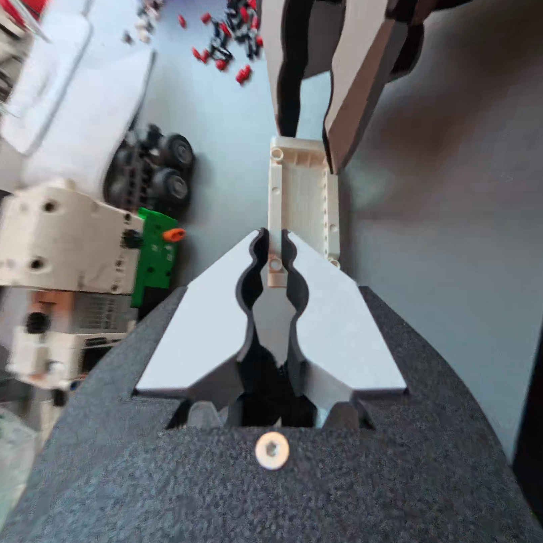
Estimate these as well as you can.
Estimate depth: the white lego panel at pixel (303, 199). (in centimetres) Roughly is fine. 16
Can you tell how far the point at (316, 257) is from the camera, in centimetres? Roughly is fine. 11
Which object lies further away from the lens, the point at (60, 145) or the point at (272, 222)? point at (60, 145)
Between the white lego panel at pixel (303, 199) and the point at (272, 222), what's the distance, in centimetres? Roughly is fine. 3
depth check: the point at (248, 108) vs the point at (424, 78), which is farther point at (248, 108)
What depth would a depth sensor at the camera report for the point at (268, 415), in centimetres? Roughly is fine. 17
